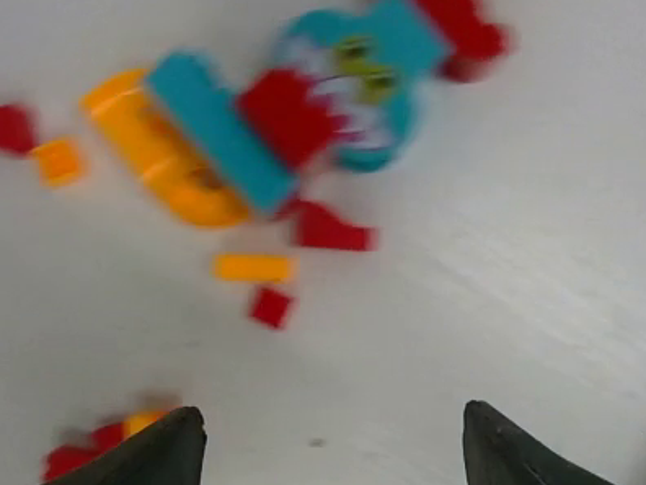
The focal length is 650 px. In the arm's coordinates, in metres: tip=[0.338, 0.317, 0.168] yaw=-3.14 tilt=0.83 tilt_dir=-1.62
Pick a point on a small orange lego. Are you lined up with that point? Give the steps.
Small orange lego: pixel (61, 162)
Where the gripper would land if lowered straight down: (327, 365)
Error right in the image ≈ -0.109 m
Error up in the image ≈ 0.087 m
Image right, in the arm's axes = (cos(yaw), sin(yaw)) = (cos(-3.14), sin(-3.14)) = (-1.000, -0.002)
Image up, in the arm's axes = (-sin(yaw), cos(yaw)) = (0.002, -1.000)
Move = error right · image right + error up · image up = -0.109 · (-1.000, -0.002) + 0.087 · (0.002, -1.000) = (0.109, -0.087) m
New position = tip + move = (0.338, 0.317) + (0.109, -0.087) = (0.447, 0.230) m
Length of the move = √(0.109² + (-0.087)²) = 0.139 m
Lined up (within 0.02 m)? 0.139 ≥ 0.02, so no
